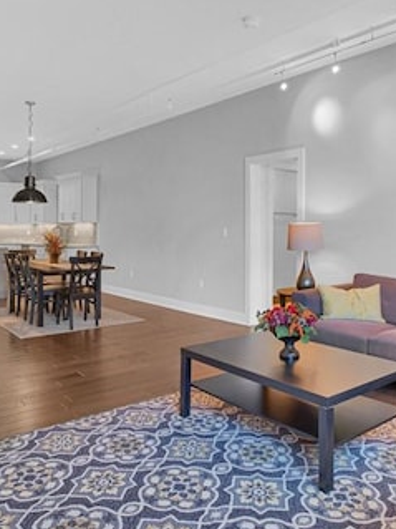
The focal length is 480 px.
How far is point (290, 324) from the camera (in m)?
2.85
